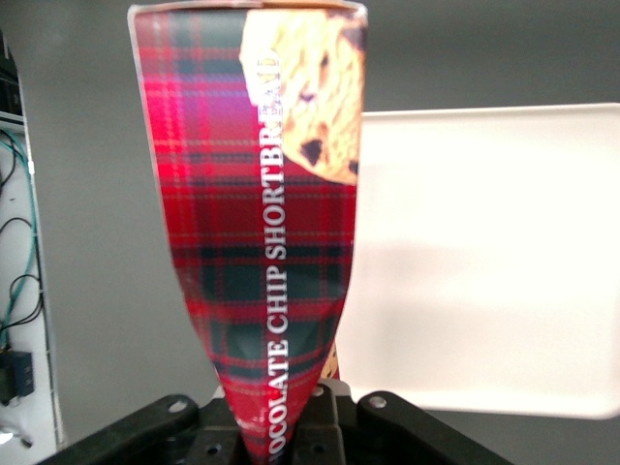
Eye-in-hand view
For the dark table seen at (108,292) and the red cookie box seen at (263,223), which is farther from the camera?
The dark table.
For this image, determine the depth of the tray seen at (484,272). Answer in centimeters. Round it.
36 cm.
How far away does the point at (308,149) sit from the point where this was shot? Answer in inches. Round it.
3 in.
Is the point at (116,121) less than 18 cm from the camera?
No.
